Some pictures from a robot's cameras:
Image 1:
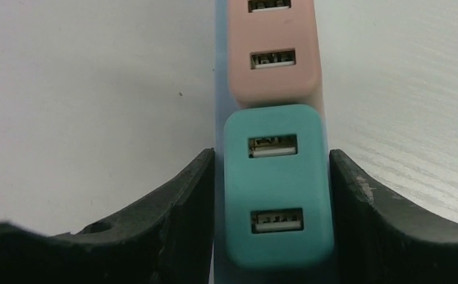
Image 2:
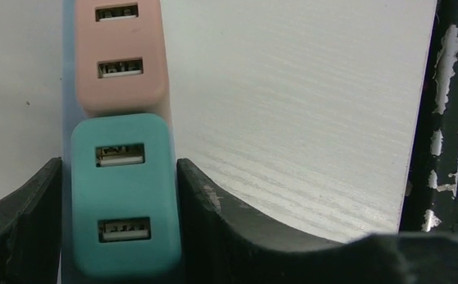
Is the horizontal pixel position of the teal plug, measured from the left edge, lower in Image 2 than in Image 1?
yes
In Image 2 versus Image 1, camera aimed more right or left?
right
